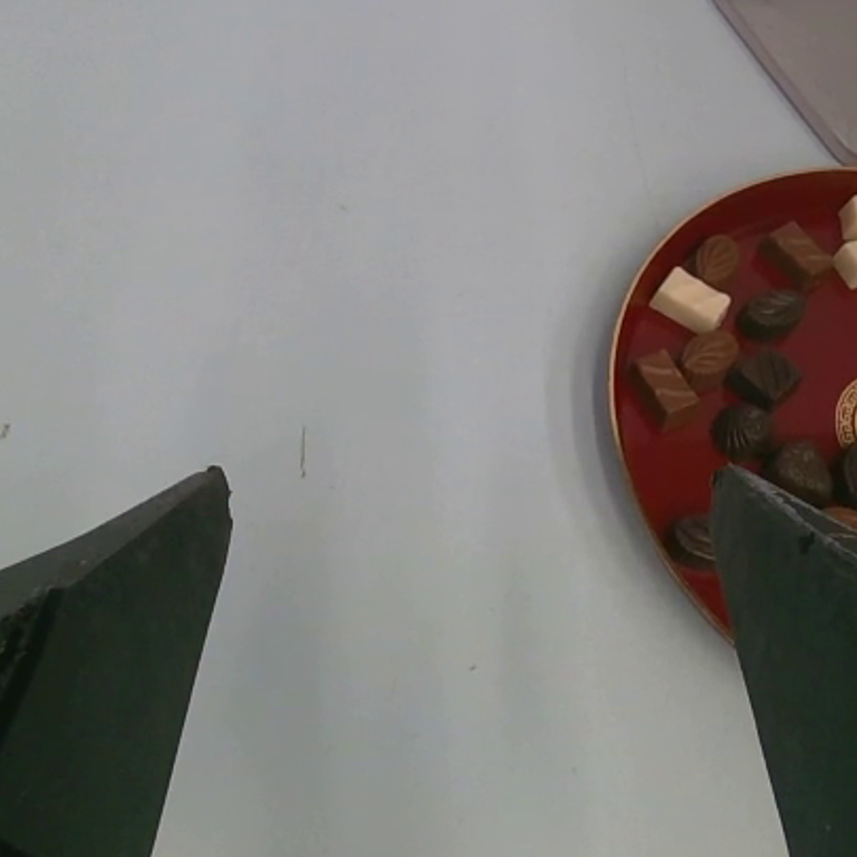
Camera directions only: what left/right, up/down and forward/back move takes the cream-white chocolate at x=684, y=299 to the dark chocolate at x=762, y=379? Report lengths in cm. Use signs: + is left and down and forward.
(-3.3, 4.1, -2.1)

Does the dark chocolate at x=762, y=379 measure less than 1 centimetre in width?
No.

